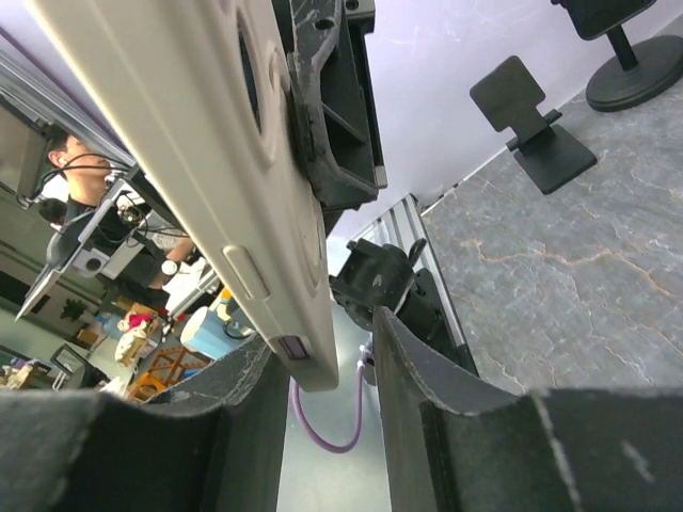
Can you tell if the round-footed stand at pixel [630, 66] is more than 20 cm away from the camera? Yes
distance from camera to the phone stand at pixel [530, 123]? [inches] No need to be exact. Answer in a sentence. The phone stand at pixel [530, 123] sits 20 in from the camera.
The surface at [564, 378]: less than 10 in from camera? No
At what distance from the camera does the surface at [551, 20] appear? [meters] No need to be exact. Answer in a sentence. The surface at [551, 20] has a depth from the camera of 0.60 m.
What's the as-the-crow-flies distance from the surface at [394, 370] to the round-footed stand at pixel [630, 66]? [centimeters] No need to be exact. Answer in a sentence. distance from the surface at [394, 370] to the round-footed stand at pixel [630, 66] is roughly 60 cm
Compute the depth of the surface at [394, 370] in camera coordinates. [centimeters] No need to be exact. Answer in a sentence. The distance from the camera to the surface at [394, 370] is 10 cm.
